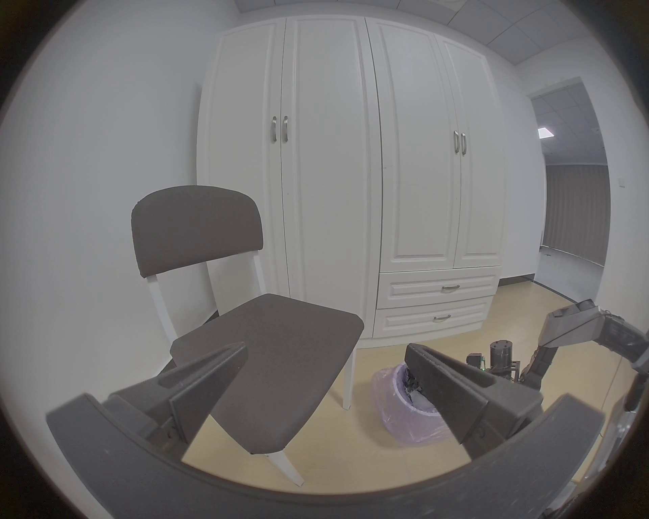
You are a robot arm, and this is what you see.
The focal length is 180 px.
> Estimate the true distance between the point at (265, 267) and the point at (203, 278). (in inches)
approximately 20.4 inches
> The point at (203, 278) is how far from the camera (inches)?
approximately 36.6 inches
> What depth does the camera see the point at (265, 267) at (inches)?
approximately 29.2 inches
